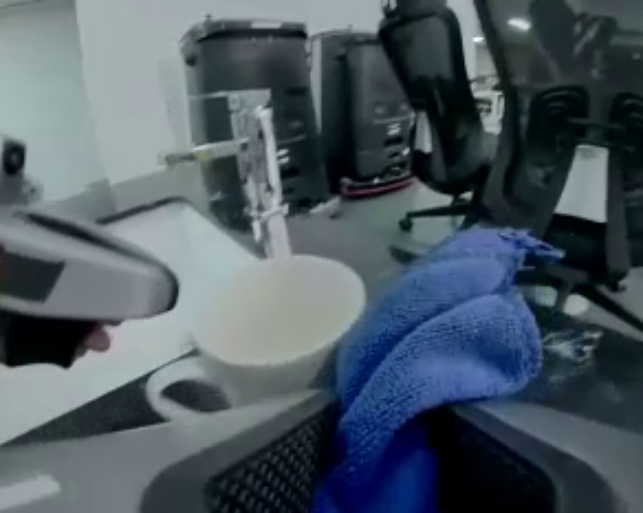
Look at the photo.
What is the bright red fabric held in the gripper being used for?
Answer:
The fabric in the gripper is blue, not red, and its use isn't clear from the photo.
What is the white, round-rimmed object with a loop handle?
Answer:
A mug
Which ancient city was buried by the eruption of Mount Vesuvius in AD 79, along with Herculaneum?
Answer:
Pompeii
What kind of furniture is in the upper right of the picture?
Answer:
Office chairs
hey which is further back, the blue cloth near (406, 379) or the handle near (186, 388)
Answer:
handle
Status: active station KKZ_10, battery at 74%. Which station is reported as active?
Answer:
KKZ_10
